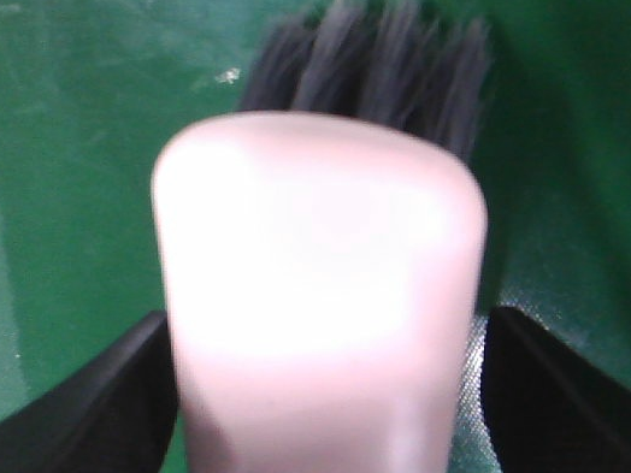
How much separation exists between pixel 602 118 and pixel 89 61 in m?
0.10

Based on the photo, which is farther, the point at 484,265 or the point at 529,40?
the point at 484,265

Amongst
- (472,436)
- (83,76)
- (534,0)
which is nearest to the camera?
(534,0)

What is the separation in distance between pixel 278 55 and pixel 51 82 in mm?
51

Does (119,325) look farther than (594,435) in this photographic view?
Yes

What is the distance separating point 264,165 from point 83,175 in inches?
2.75

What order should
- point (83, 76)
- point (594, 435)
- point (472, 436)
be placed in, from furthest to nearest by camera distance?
point (472, 436), point (83, 76), point (594, 435)

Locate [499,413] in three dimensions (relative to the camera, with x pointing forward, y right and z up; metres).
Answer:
(0.100, 0.030, -0.029)

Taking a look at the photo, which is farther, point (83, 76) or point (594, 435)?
point (83, 76)

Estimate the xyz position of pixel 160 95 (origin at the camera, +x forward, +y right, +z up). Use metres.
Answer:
(0.124, -0.032, 0.029)

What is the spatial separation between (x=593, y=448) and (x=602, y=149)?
0.204 feet

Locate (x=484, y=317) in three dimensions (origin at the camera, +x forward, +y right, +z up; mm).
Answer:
(138, 39, -19)

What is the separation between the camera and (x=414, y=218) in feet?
0.27

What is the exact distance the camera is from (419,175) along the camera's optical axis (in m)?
0.08

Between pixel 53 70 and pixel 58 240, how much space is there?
0.140 ft

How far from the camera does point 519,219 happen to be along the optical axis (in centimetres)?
12.4

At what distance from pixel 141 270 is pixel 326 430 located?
2.94 inches

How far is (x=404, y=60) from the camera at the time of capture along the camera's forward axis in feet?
0.36

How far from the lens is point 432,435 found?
0.10 meters

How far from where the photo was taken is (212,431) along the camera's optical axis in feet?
0.31

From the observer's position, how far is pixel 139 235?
142 millimetres

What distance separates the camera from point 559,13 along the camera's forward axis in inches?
4.07

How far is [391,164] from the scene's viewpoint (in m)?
0.08
